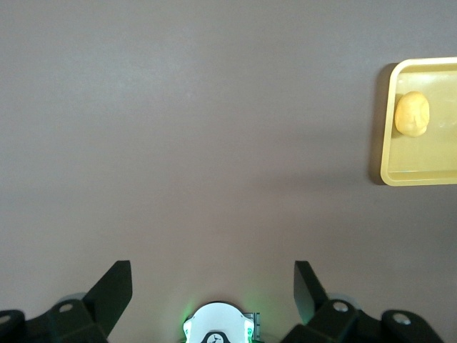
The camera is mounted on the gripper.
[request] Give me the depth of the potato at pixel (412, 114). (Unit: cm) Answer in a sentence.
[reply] The potato at pixel (412, 114) lies at roughly 54.5 cm from the camera.
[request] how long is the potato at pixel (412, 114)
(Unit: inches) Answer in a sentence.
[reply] Tip to tip, the potato at pixel (412, 114) measures about 3.6 in.
